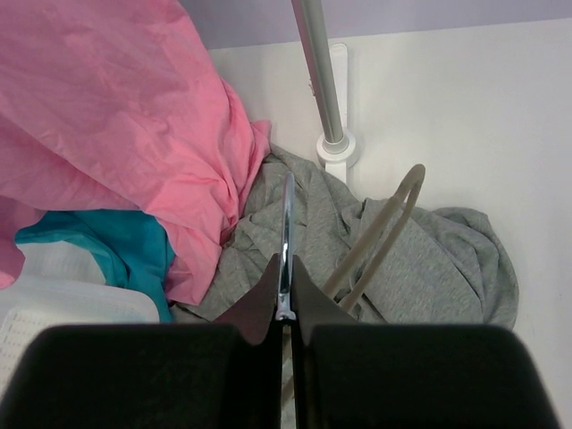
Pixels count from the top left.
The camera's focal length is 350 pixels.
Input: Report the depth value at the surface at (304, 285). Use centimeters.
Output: 10.6
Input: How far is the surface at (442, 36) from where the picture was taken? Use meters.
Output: 0.540
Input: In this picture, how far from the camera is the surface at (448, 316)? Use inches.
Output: 13.5
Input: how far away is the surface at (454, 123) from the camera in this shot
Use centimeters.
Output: 48.1
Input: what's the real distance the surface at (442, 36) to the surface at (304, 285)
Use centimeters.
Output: 58.0
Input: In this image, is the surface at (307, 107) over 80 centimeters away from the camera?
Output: no
